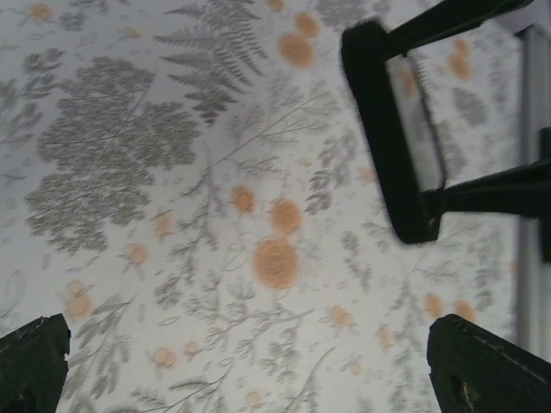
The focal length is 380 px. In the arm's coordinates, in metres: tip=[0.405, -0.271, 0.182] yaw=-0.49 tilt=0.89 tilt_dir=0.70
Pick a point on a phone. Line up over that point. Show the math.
Phone: pixel (397, 166)
Spot straight below the gripper: (136, 345)
Gap right in the image ≈ 0.045 m
Gap up in the image ≈ 0.049 m
Image right, in the arm's axes = (cos(yaw), sin(yaw)) = (cos(-0.49), sin(-0.49)) = (0.882, -0.471)
Image up, in the arm's axes = (-sin(yaw), cos(yaw)) = (0.471, 0.882)
Move = gap right × image right + gap up × image up = 0.045 × (0.882, -0.471) + 0.049 × (0.471, 0.882) = (0.063, 0.022) m
Goal = tip + move = (0.405, -0.271) + (0.063, 0.022) = (0.468, -0.249) m
Distance to move = √(0.063² + 0.022²) = 0.067 m
Lined up before moving (within 0.02 m)? 0.067 ≥ 0.02, so no
